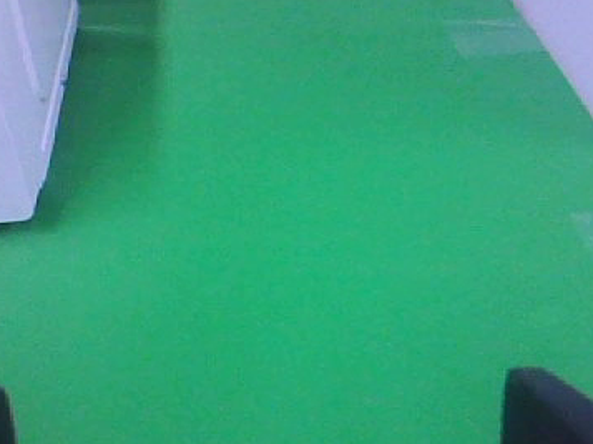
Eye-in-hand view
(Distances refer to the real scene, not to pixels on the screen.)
**Find the distance between pixel (248, 443) and pixel (406, 406).**
Best guess: 85 millimeters.

**Determine whether pixel (542, 361) is located at a distance greater than 760 millimeters from the camera. True or false?**
False

**What's the z-distance of pixel (479, 389) from the camera?**
I'd say 448 millimeters.

**Pixel (248, 443) is how far from the camera?**
About 421 millimeters from the camera.

**please estimate depth for pixel (406, 406)**
439 millimeters, roughly.

**Would you say pixel (153, 70) or pixel (49, 173) is farther from the camera?**
It's pixel (153, 70).

**What is the depth value of pixel (529, 75)?**
That's 664 millimeters.

**Give the 3D distance separating pixel (542, 361) and pixel (153, 70).**
Looks like 376 millimeters.

